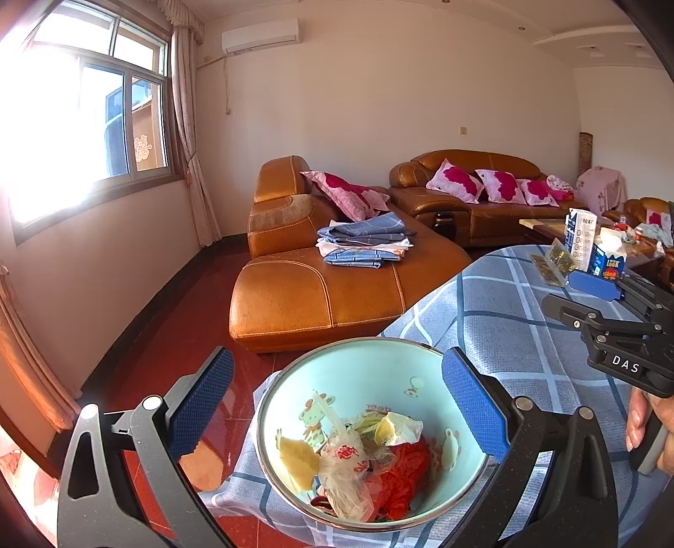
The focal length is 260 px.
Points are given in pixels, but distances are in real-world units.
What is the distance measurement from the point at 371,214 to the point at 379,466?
1.571 meters

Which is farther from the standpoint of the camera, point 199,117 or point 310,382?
point 199,117

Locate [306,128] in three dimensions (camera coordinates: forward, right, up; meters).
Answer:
(2.244, -0.309, 1.447)

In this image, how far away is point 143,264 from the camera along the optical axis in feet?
4.680

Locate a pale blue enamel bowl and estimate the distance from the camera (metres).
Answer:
(358, 379), 0.310 metres

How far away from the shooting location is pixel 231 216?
250.7cm

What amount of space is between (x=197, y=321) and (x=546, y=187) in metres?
3.406

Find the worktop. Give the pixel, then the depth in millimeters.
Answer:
(505,320), 268 millimeters

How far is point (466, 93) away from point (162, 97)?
3100 mm

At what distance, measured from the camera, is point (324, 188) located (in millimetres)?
1437

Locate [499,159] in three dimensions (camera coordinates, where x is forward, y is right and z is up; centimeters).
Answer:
(220.8, 175.0, 127.2)

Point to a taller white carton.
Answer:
[579,238]

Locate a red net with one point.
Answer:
(400, 472)

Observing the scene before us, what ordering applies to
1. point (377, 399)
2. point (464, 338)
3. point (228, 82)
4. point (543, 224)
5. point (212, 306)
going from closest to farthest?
point (464, 338) < point (377, 399) < point (543, 224) < point (212, 306) < point (228, 82)

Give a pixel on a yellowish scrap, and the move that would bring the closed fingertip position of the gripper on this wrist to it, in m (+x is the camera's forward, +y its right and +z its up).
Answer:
(299, 459), offset (0.079, -0.038, -0.146)

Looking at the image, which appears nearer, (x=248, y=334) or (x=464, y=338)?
(x=464, y=338)

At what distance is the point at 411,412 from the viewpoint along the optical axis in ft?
1.005

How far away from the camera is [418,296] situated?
843 millimetres

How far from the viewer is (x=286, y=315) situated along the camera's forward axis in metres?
0.841

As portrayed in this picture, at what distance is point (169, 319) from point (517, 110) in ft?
13.572

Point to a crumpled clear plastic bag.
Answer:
(343,468)

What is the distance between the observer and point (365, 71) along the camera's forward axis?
6.605 feet

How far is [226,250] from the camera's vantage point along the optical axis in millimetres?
2502
